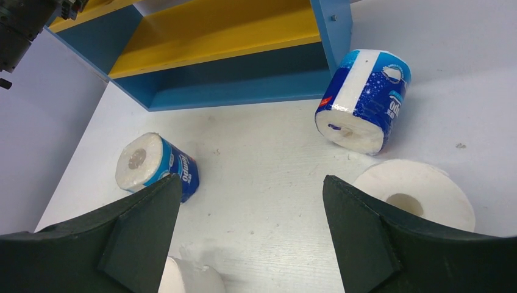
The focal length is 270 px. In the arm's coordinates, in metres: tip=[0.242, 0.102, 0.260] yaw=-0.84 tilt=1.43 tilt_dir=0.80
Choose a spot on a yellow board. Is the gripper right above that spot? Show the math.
Yellow board: pixel (205, 30)
Where the gripper would land: (336, 253)
Gap right in the image: about -0.163 m
Gap up in the image: about 0.393 m
Image right, in the arm's axes = (cos(yaw), sin(yaw)) = (cos(-0.84), sin(-0.84)) = (0.667, -0.745)
Image up, in the arm's axes = (-sin(yaw), cos(yaw)) = (0.745, 0.667)
Move = gap right * image right + gap up * image up = -0.163 * (0.667, -0.745) + 0.393 * (0.745, 0.667) = (0.184, 0.384) m
New position = tip + move = (0.242, 0.102) + (0.184, 0.384) = (0.426, 0.486) m
Distance to move = sqrt(0.184^2 + 0.384^2) = 0.426 m
Lined up (within 0.02 m)? 0.426 >= 0.02, so no
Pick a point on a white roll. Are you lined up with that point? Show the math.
White roll: pixel (187, 278)
Where the gripper would land: (336, 253)
Gap right in the image: about -0.171 m
Gap up in the image: about -0.032 m
Image right, in the arm's axes = (cos(yaw), sin(yaw)) = (cos(-0.84), sin(-0.84)) = (0.667, -0.745)
Image up, in the arm's axes = (-sin(yaw), cos(yaw)) = (0.745, 0.667)
Move = gap right * image right + gap up * image up = -0.171 * (0.667, -0.745) + (-0.032) * (0.745, 0.667) = (-0.138, 0.106) m
New position = tip + move = (0.242, 0.102) + (-0.138, 0.106) = (0.104, 0.208) m
Distance to move = sqrt((-0.138)^2 + 0.106^2) = 0.174 m
Lined up (within 0.02 m)? 0.174 >= 0.02, so no
